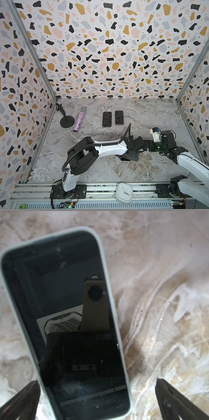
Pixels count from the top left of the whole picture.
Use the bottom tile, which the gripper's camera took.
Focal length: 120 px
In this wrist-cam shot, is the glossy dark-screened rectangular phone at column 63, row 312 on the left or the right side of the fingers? Left
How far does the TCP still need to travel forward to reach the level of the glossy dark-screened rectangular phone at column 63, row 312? Roughly 0.031 metres
